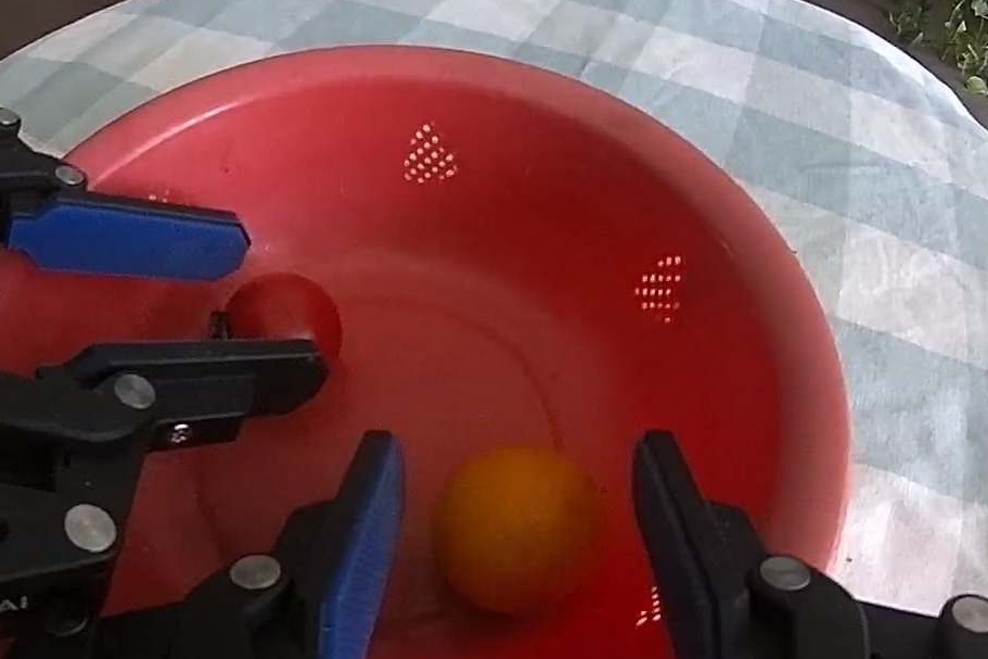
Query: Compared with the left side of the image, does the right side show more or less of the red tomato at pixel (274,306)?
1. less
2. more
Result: 1. less
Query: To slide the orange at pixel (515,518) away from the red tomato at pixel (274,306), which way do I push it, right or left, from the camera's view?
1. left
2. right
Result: 2. right
